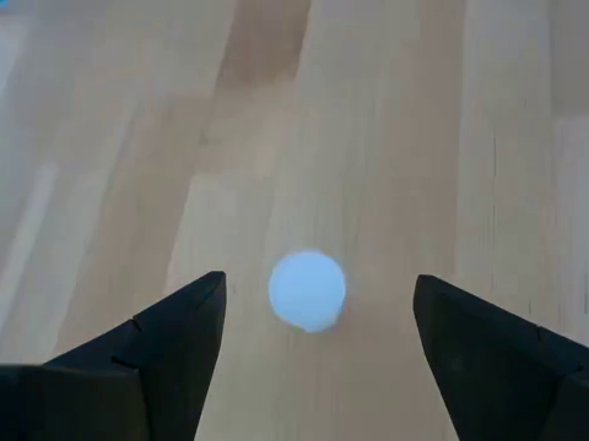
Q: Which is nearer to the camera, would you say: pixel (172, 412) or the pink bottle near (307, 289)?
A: Pixel (172, 412).
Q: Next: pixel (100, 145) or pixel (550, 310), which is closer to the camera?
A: Pixel (550, 310).
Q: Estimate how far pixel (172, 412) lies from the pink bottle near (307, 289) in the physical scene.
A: 7.0 cm.
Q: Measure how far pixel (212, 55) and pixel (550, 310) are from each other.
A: 23.1 cm.
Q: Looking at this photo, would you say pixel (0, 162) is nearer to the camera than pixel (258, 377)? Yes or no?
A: No.
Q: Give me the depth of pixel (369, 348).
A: 18.4 cm.
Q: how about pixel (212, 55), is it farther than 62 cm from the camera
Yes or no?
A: No.
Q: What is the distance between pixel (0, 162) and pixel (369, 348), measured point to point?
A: 24.1 cm.
